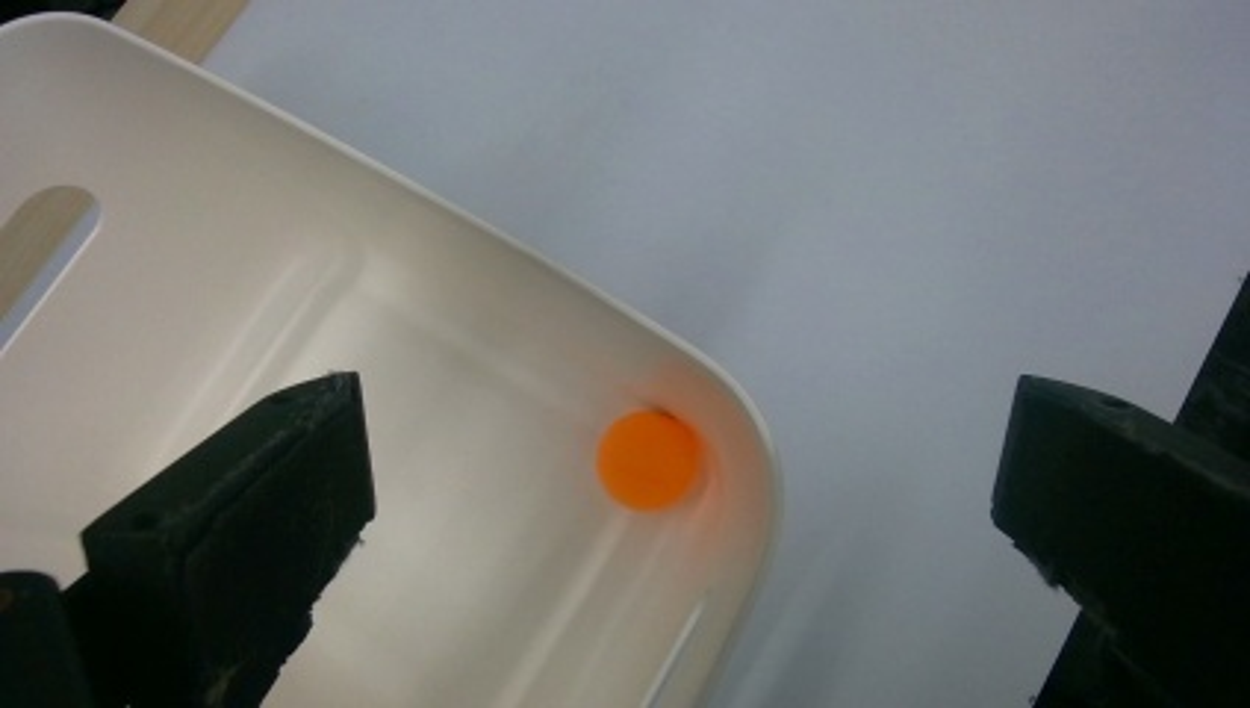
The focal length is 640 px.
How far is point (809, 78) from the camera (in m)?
0.319
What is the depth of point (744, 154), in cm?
31.5
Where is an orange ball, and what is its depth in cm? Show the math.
Pixel: (650, 443)
Edge pixels: (599, 460), (700, 460)
Span in pixels = 700 - 599 = 101 px
True span ≈ 4.3 cm
Depth = focal length · true span / span in pixels = 640 · 4.3 / 101 = 27.2 cm
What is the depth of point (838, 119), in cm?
31.3
